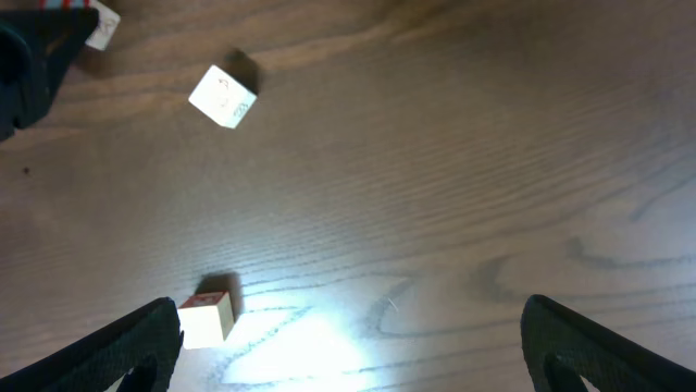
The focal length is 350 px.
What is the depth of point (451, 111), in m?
0.268
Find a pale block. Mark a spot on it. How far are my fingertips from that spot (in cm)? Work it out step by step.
Where the fingertips would meet: pixel (344, 324), depth ~ 9.5 cm
Pale block: pixel (207, 317), depth ~ 25.3 cm
Ahead = object depth - fingertip depth = 25.3 - 9.5 = 15.8 cm
Right of the fingertips ~ -9.9 cm
Down from the fingertips ~ 5.4 cm
Total distance = sqrt(ahead**2 + right**2 + down**2) = sqrt(15.8**2 + (-9.9)**2 + 5.4**2) = 19.4 cm
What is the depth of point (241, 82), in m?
0.267
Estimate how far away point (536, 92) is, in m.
0.267
